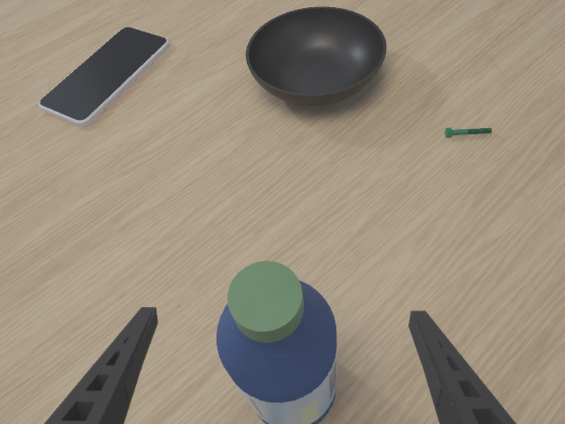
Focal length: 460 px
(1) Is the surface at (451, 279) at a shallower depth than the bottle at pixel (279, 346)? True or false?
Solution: false
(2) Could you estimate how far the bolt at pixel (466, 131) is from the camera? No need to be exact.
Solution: Approximately 40 cm.
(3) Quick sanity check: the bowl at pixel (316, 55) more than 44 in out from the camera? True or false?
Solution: false
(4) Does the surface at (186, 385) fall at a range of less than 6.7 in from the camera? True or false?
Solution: false
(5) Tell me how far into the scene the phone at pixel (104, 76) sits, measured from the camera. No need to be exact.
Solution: It's 48 cm away.
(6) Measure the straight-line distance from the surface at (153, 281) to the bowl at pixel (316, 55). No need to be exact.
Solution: roughly 28 cm
